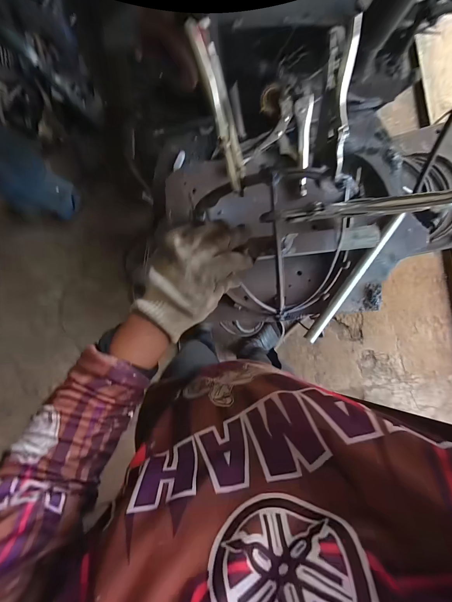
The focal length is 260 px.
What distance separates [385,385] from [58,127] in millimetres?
1988

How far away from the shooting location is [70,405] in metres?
0.262

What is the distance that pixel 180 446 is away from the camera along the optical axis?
10.58 inches

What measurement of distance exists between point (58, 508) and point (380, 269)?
19.26 inches

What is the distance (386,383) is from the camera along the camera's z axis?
121.6 cm

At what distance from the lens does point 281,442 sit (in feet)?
0.753

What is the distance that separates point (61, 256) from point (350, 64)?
1.394 metres

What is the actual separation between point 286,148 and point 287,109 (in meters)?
0.061

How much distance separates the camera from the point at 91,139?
4.635 feet

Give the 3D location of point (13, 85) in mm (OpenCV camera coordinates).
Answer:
(-982, -992, 1221)

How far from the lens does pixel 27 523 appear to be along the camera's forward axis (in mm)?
206

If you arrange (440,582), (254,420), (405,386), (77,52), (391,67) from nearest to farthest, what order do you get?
(440,582), (254,420), (391,67), (405,386), (77,52)

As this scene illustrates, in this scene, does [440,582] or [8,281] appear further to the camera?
[8,281]

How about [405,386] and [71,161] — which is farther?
[71,161]

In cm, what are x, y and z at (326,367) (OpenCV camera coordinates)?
(46.7, 30.7, 122.6)

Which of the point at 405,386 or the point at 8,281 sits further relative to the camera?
the point at 8,281

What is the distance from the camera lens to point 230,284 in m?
0.358

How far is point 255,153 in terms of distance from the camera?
1.459ft

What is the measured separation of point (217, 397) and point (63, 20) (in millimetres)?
1933

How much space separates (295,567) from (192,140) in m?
0.565

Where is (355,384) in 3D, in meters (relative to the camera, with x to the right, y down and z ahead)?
(0.599, 0.386, 1.228)

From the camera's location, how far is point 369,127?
434 millimetres

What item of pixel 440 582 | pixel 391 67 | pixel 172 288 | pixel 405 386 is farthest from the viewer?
pixel 405 386
